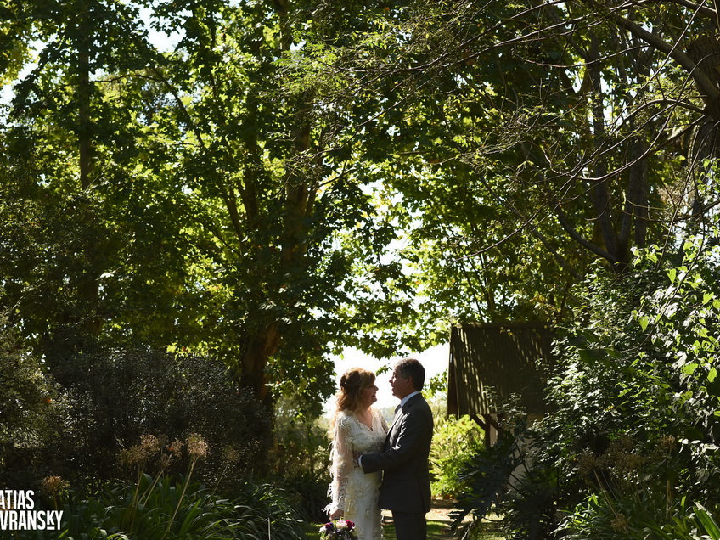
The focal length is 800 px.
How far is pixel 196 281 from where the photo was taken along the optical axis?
56.2 feet

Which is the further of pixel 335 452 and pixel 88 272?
pixel 88 272

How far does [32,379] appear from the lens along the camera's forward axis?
7.23 m

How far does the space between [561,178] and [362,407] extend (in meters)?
5.63

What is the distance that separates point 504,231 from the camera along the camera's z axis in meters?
12.1

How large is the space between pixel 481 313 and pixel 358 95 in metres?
13.0

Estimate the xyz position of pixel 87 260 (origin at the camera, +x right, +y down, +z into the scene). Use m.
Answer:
(-4.72, -0.17, 13.82)

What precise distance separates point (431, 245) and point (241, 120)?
8047 millimetres

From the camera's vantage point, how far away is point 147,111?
1552 centimetres

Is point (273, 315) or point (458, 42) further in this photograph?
point (273, 315)

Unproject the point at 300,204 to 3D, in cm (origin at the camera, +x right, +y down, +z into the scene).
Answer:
(-112, -123, 1497)

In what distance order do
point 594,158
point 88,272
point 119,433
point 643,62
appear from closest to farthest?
point 594,158, point 119,433, point 643,62, point 88,272

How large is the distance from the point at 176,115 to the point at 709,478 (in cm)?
1114

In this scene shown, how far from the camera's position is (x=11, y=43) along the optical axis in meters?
13.5

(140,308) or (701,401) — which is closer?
(701,401)

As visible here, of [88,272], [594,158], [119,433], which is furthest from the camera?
[88,272]

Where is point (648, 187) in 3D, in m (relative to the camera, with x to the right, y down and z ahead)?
(4.48, -1.29, 12.46)

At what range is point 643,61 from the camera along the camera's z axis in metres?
11.5

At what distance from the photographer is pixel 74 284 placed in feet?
45.6

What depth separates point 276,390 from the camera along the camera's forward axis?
569 inches

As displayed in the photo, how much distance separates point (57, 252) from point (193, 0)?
5009 millimetres

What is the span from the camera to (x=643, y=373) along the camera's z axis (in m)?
6.66

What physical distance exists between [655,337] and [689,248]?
0.86 meters
